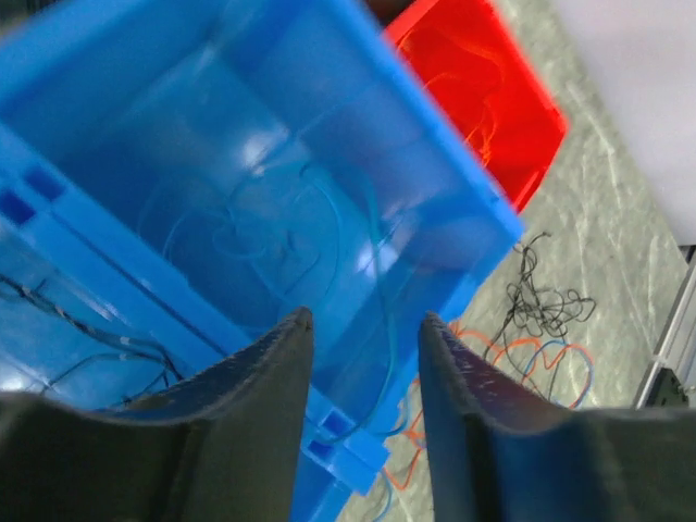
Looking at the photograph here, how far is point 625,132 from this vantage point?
54.6 cm

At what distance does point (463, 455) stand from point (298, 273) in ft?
0.837

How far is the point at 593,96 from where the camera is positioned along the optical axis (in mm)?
491

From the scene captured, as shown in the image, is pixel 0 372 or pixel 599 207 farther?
pixel 599 207

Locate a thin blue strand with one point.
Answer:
[389, 318]

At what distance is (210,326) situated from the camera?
17.3 centimetres

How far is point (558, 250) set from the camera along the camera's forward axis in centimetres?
44.6

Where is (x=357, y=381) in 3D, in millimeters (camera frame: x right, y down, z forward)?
(7, 78, 304)

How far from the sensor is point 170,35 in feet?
0.728

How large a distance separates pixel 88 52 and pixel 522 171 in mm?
313

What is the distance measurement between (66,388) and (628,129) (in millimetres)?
606

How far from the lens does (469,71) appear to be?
1.111 feet

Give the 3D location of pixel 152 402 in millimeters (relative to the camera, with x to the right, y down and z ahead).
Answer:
(-31, 23, 78)

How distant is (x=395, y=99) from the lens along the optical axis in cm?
23.0

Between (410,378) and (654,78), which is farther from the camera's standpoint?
(654,78)

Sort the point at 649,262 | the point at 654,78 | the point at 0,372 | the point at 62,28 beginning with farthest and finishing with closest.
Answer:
1. the point at 649,262
2. the point at 654,78
3. the point at 0,372
4. the point at 62,28

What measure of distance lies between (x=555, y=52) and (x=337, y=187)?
0.997 feet

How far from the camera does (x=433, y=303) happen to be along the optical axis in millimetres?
310
